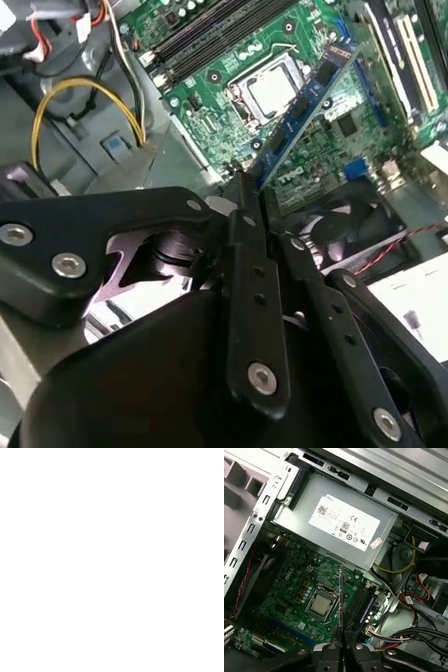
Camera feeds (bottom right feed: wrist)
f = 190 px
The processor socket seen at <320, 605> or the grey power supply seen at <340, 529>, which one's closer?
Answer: the grey power supply
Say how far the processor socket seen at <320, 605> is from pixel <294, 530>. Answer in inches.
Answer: around 7.4 inches
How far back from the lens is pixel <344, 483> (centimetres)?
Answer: around 21.9 centimetres
